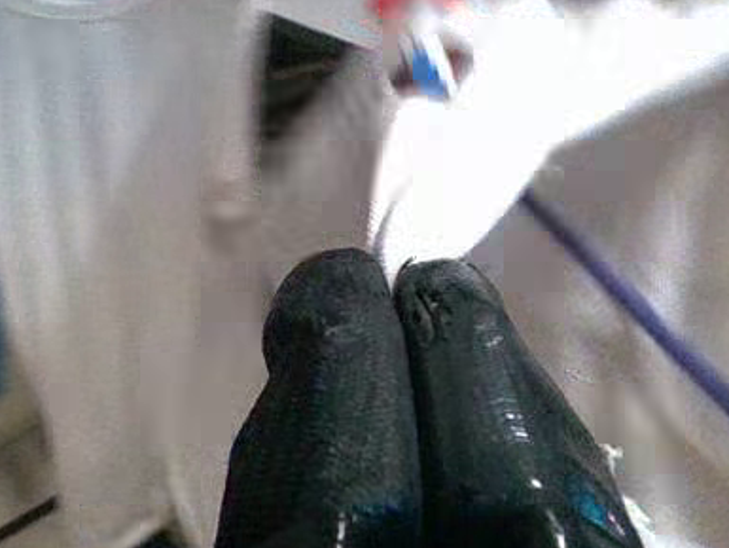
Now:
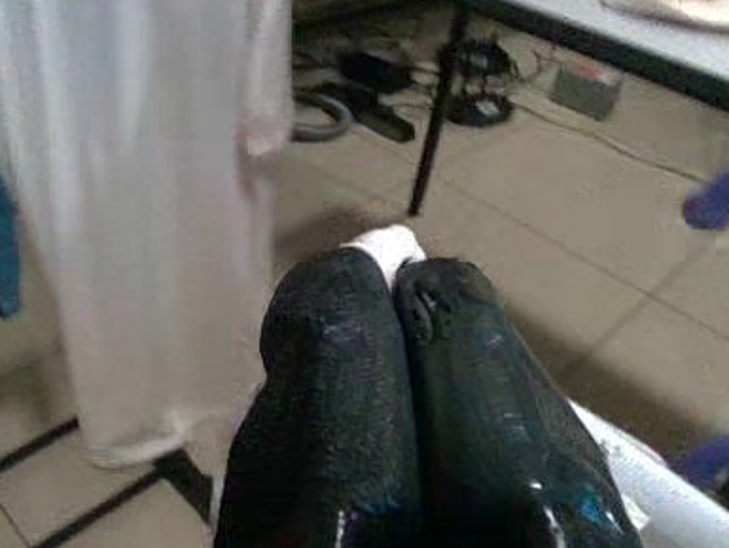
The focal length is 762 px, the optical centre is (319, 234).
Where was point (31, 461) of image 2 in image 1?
[7, 544]
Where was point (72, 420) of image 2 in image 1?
[50, 501]
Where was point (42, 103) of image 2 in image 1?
[26, 187]
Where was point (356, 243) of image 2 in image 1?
on the gripper
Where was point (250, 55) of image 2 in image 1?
[231, 139]
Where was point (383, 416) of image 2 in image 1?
on the gripper
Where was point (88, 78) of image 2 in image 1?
[71, 163]
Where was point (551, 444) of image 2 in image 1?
on the gripper
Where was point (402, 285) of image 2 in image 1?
on the gripper
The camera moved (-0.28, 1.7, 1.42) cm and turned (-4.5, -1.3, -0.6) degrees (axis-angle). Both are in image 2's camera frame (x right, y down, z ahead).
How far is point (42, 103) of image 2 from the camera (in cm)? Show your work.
Same point in image 1: (26, 187)
Lens distortion: small
Without the rotation = (26, 187) rotated by (4.5, 1.3, 0.6) degrees = (44, 124)
Shift in y = 124 − 103 = 21 px
Pixels from centre = 124 − 234 = -110 px
Depth = (focal length × move down − pixels from centre × move ahead) ÷ shift = (762 × 1.7 − (-110) × 1.42) ÷ 21 = (1295.4 − (-156.2)) ÷ 21 = 1451.6 ÷ 21 = 69.1 cm
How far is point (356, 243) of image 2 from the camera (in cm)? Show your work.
Same point in image 1: it moves with the camera, so can't triangulate
Estimated depth ≈ 10.1 cm
